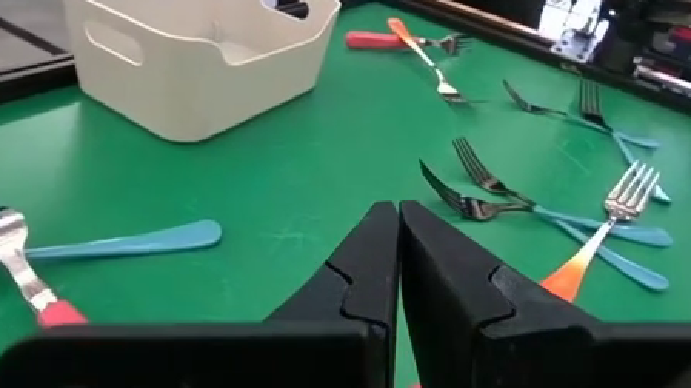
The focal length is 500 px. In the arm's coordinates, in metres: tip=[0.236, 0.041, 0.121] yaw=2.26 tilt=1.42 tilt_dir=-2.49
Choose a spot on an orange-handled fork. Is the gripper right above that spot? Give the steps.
Orange-handled fork: at (628, 199)
Spot straight below the gripper: below the picture
Gap right in the picture ≈ 0.248 m
Gap up in the picture ≈ 0.244 m
Picture right, in the arm's axes = (cos(yaw), sin(yaw)) = (cos(2.26), sin(2.26)) = (-0.636, 0.772)
Picture up, in the arm's axes = (-sin(yaw), cos(yaw)) = (-0.772, -0.636)
Move = gap right × picture right + gap up × picture up = 0.248 × (-0.636, 0.772) + 0.244 × (-0.772, -0.636) = (-0.346, 0.036) m
Target = tip + move = (0.236, 0.041) + (-0.346, 0.036) = (-0.110, 0.077) m
Distance to move = √((-0.346)² + 0.036²) = 0.348 m
Lined up (within 0.02 m)? 0.348 ≥ 0.02, so no
